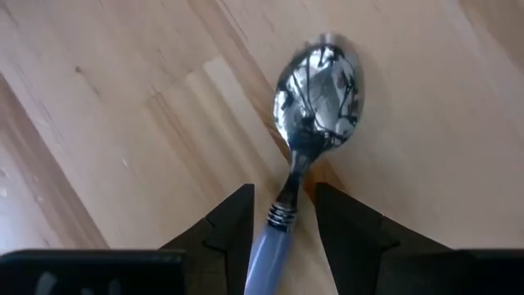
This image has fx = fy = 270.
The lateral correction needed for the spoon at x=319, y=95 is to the right.
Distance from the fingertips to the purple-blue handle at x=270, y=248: 22 millimeters.
